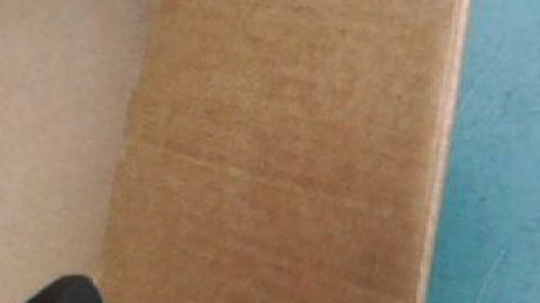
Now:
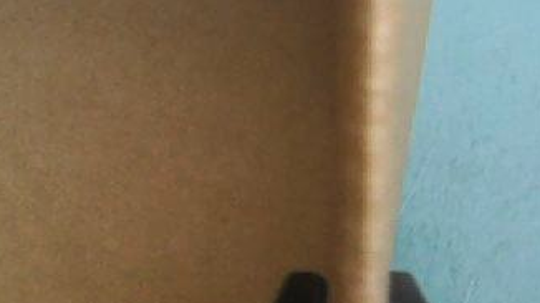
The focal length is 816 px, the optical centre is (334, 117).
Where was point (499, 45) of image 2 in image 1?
out of view
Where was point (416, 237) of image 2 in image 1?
hidden
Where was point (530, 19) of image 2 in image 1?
out of view
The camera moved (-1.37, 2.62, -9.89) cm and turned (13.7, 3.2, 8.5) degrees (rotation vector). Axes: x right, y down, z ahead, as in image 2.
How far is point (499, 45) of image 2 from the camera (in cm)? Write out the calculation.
In image 1: out of view, so can't triangulate
Estimated depth: about 38.4 cm
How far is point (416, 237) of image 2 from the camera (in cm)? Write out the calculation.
In image 1: hidden, so can't triangulate
Estimated depth: about 36.0 cm
